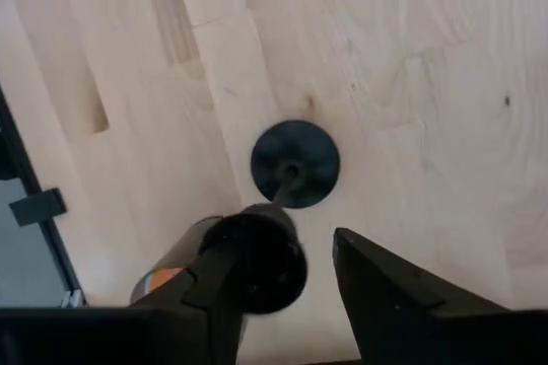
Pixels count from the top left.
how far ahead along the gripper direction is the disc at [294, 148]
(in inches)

5.6 inches

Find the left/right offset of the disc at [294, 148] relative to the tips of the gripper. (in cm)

right 1.6 centimeters

